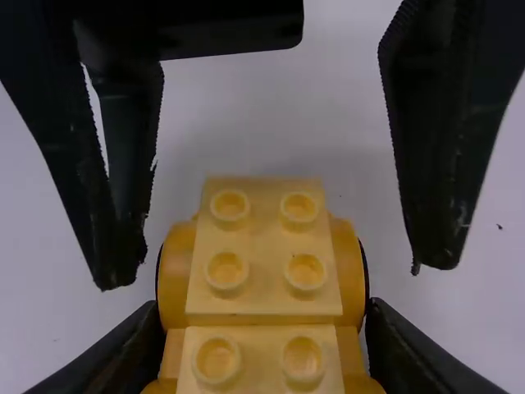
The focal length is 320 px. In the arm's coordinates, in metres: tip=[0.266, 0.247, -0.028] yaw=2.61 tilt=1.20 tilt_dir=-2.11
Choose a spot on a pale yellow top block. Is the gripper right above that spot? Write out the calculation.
Pale yellow top block: at (248, 234)
Spot straight below the gripper: (265, 318)
Offset right in the image ≈ -0.004 m
Offset up in the image ≈ 0.008 m
Image right, in the arm's axes = (cos(yaw), sin(yaw)) = (cos(2.61), sin(2.61)) = (-0.862, 0.507)
Image up, in the arm's axes = (-sin(yaw), cos(yaw)) = (-0.507, -0.862)
Move = offset right · image right + offset up · image up = -0.004 · (-0.862, 0.507) + 0.008 · (-0.507, -0.862) = (-0.001, -0.009) m
Target = tip + move = (0.266, 0.247) + (-0.001, -0.009) = (0.265, 0.238) m
Length of the move = √((-0.001)² + (-0.009)²) = 0.009 m
Lined up (within 0.02 m)? 0.009 < 0.02, so yes
